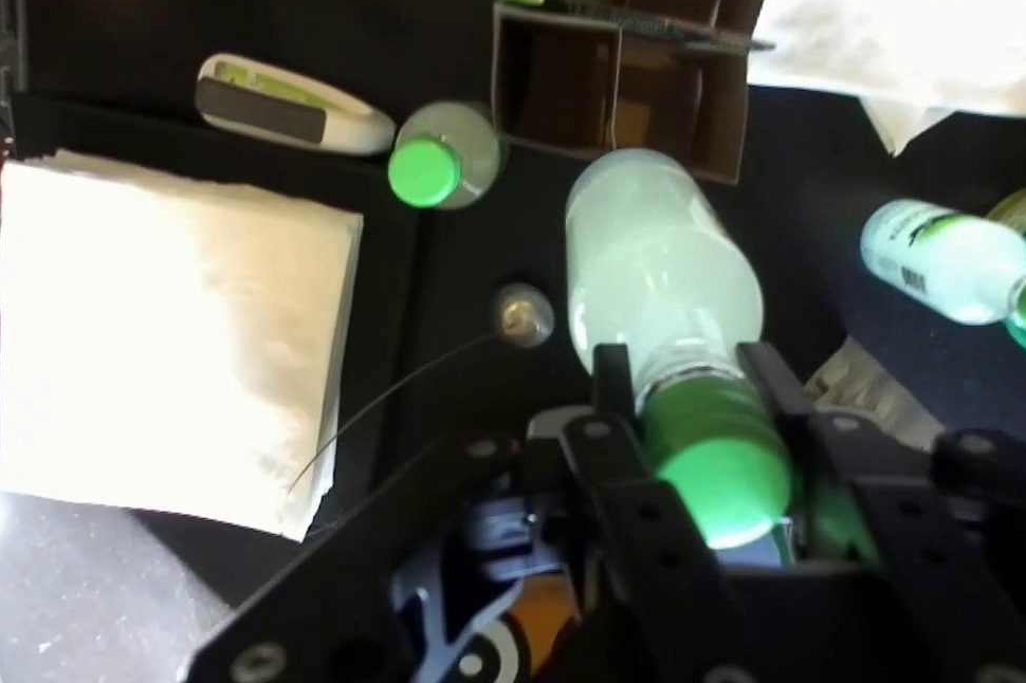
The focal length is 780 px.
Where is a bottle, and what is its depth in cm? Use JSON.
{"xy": [942, 253], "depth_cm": 37.3}
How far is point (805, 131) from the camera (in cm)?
44.9
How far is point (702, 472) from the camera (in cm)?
13.0
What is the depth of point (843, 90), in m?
0.437
